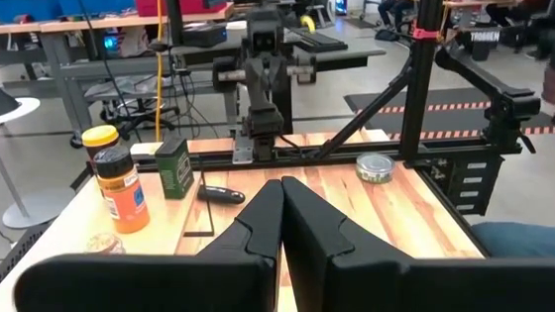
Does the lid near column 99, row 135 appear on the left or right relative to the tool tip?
left
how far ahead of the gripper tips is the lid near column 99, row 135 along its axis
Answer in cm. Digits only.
34.2
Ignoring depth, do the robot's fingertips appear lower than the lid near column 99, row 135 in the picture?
yes
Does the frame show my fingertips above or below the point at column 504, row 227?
above
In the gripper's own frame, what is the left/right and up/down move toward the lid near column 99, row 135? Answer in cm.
23.8 to the left, 10.1 down
